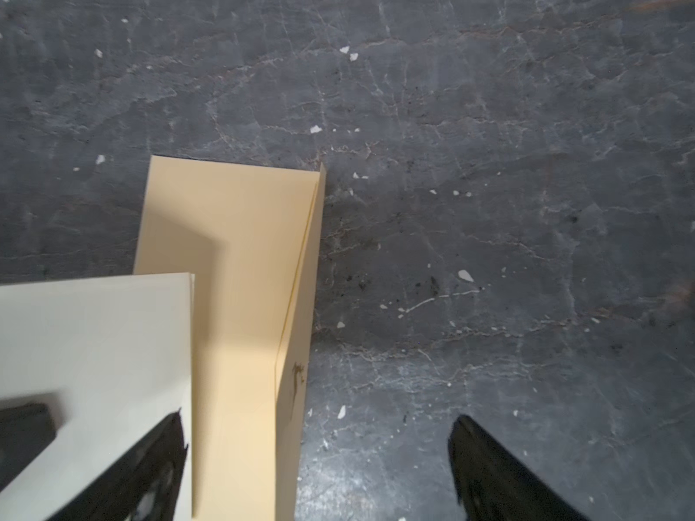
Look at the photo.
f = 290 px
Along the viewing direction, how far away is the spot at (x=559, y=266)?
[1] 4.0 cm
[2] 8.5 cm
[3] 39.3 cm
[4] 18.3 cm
[4] 18.3 cm
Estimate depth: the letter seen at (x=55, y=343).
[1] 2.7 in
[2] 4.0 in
[2] 4.0 in
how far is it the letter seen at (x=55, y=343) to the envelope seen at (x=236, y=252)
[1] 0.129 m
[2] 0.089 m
[2] 0.089 m
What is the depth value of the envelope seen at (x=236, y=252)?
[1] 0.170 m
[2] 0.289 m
[1] 0.170 m
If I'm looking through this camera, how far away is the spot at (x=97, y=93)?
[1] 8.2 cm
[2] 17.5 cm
[2] 17.5 cm
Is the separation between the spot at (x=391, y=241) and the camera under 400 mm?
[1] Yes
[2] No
[1] Yes
